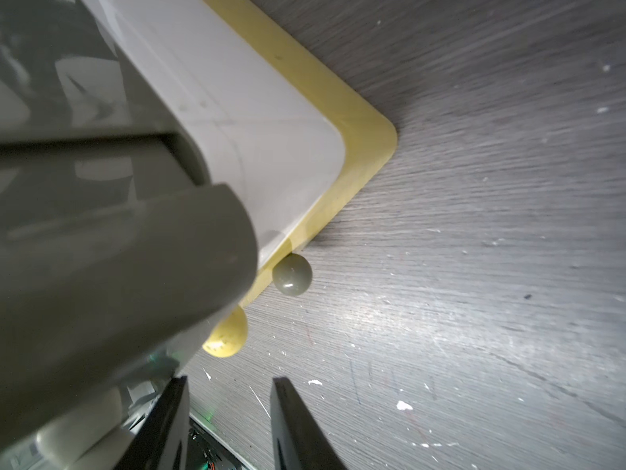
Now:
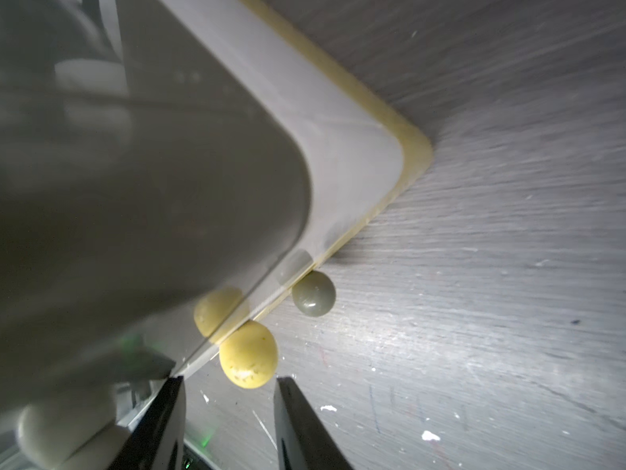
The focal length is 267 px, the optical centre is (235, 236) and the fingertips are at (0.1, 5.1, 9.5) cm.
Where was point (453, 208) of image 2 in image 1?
[418, 191]
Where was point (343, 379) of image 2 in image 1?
[327, 354]
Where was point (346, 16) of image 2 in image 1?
[317, 6]
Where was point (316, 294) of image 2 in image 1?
[292, 274]
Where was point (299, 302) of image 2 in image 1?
[278, 282]
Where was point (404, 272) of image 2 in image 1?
[377, 254]
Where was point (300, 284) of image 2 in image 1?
[278, 266]
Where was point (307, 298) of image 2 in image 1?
[284, 279]
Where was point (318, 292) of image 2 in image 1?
[294, 273]
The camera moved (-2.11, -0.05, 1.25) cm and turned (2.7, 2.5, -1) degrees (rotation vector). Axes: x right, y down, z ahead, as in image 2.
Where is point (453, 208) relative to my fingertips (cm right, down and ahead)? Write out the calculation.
In image 1: (418, 191)
Lens distortion: small
Without the rotation = (418, 191) rotated by (-2.7, -2.5, 1) degrees = (401, 208)
Disparity in x = 401 − 453 = -52 px
Pixels from centre = 401 − 235 = 166 px
Depth = (focal length × move right − pixels from centre × move ahead) / disparity = (267 × (-2.11) − 166 × 1.25) / (-52) = (-563.37 − 207.5) / (-52) = -770.87 / (-52) = 14.8 cm
Right of the camera = (x − centre x) × depth / focal length = (453 − 235) × 14.8 / 267 = 12.1 cm
Down from the camera = (y − centre y) × depth / focal length = (208 − 236) × 14.8 / 267 = -1.6 cm
Offset = (right, down, depth) − fingertips = (12.1, -1.6, 14.8) − (0.1, 5.1, 9.5) = (12.0, -6.7, 5.3) cm
Would closing now pinch that exact spot? no
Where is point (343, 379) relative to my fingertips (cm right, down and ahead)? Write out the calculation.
In image 1: (327, 354)
Lens distortion: small
Without the rotation = (327, 354) rotated by (-2.7, -2.5, 1) degrees = (314, 369)
Disparity in x = 314 − 343 = -29 px
Pixels from centre = 314 − 235 = 79 px
Depth = (focal length × move right − pixels from centre × move ahead) / disparity = (267 × (-2.11) − 79 × 1.25) / (-29) = (-563.37 − 98.75) / (-29) = -662.12 / (-29) = 22.8 cm
Right of the camera ≈ 9.3 cm
Down from the camera ≈ 11.4 cm
Offset = (right, down, depth) − fingertips = (9.3, 11.4, 22.8) − (0.1, 5.1, 9.5) = (9.2, 6.3, 13.3) cm
Would closing now pinch that exact spot? no
